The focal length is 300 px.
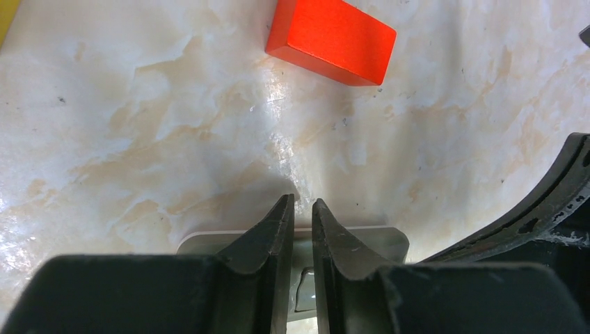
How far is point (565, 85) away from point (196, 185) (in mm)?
304

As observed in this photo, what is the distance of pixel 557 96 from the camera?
0.248m

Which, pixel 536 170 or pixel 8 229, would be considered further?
pixel 536 170

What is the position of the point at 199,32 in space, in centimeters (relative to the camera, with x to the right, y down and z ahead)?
(-4.1, -5.5, 12.2)

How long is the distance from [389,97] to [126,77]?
131mm

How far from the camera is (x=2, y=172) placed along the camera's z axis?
10.5 cm

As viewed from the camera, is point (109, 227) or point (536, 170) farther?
point (536, 170)

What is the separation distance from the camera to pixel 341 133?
163 millimetres

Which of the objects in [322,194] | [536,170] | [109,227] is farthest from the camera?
[536,170]

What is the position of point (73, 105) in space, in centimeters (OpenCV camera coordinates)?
(-8.3, -2.3, 10.9)

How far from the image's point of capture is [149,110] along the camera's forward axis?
4.75 inches

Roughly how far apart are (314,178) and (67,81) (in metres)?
0.112

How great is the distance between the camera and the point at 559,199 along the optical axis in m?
0.115

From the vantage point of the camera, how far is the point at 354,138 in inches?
6.59

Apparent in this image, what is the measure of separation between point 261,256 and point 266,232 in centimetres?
2.0

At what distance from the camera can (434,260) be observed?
154mm

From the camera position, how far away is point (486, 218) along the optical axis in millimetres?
241

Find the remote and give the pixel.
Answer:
(369, 239)
